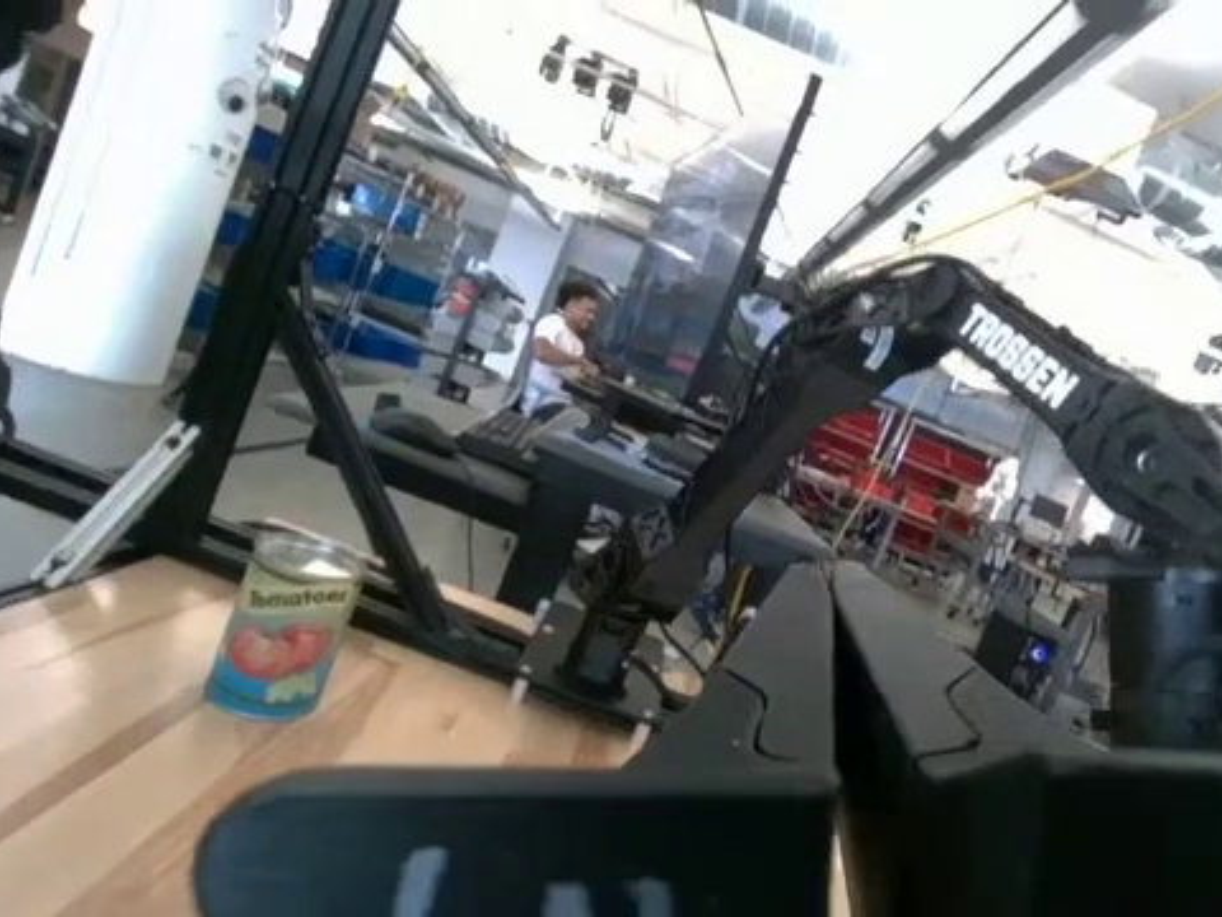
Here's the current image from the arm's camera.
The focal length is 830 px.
camera-to-small can distance (inches)	19.7
the small can tip-to-tip length (inches)	4.4
